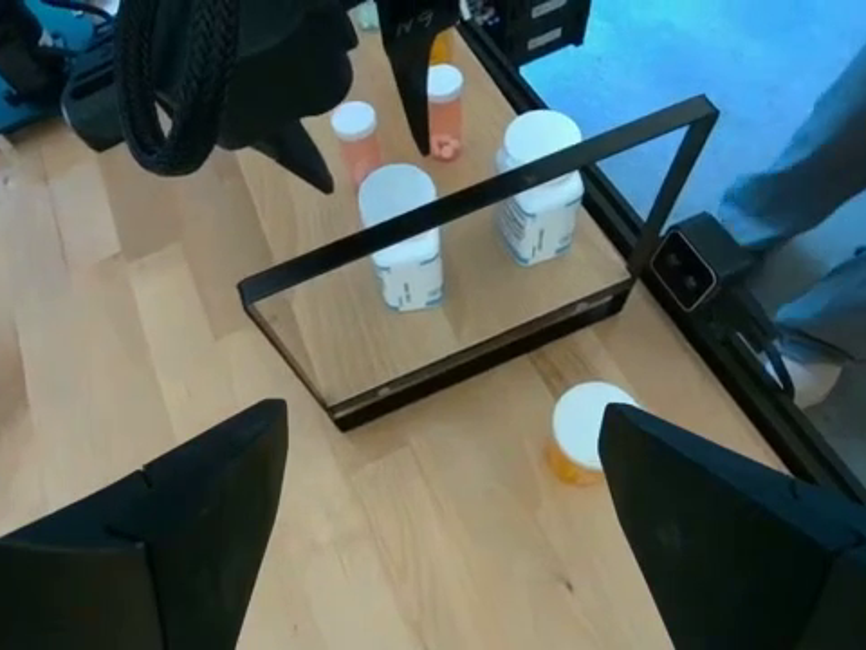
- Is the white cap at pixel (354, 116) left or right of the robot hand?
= left
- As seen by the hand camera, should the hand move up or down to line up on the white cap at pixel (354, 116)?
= up
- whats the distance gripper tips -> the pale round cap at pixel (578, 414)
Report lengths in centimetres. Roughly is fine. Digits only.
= 21
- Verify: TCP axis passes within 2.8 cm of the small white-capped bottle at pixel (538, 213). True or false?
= False.
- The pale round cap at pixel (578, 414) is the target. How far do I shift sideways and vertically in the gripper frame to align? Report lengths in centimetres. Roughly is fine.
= 8 to the right / 9 down
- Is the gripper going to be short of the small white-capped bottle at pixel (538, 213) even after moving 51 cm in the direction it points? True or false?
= False.
